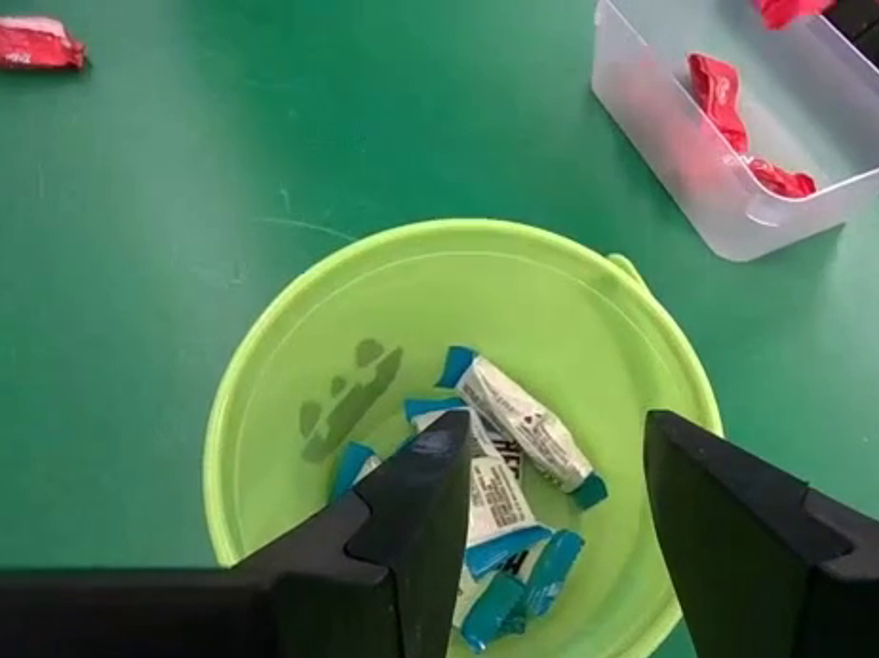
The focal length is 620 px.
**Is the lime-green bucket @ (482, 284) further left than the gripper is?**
Yes.

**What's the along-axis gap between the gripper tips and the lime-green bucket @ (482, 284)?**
12.5 cm more.

